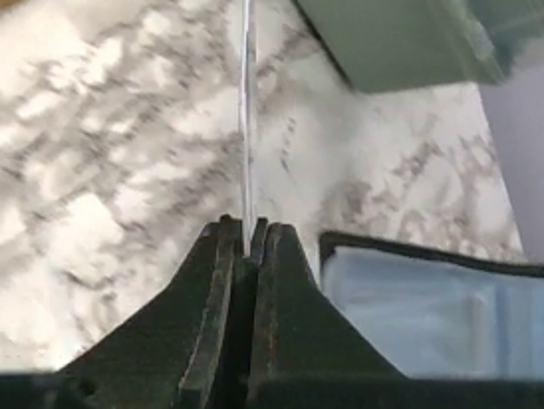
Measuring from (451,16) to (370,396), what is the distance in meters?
0.455

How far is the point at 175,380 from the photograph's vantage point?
0.255 ft

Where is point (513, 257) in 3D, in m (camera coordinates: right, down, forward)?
(0.246, 0.053, 0.795)

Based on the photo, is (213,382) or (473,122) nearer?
(213,382)

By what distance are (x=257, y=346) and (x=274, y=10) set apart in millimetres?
435

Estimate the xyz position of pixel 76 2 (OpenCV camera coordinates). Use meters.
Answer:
(-0.091, -0.094, 0.358)

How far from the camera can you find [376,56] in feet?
1.723

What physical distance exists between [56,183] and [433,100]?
17.45 inches

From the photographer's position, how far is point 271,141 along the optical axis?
0.472 meters

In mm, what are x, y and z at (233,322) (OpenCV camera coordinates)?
(-5, 15, 99)

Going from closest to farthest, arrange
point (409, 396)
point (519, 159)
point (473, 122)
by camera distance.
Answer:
point (409, 396) → point (473, 122) → point (519, 159)

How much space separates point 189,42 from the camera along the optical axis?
42.2cm

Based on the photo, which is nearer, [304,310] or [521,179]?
[304,310]

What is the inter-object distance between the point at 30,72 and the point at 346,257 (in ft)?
0.514

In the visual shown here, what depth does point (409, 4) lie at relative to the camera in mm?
474

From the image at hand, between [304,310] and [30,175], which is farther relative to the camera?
[30,175]

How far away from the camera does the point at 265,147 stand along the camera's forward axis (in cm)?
46.4

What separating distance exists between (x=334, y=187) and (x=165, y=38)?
0.171 m

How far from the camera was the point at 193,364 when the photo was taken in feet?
0.273

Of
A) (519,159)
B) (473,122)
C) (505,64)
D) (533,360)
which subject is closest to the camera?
(533,360)

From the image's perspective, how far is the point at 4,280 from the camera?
30.6cm

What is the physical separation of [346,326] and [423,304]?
0.771ft

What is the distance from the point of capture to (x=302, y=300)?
0.103 meters
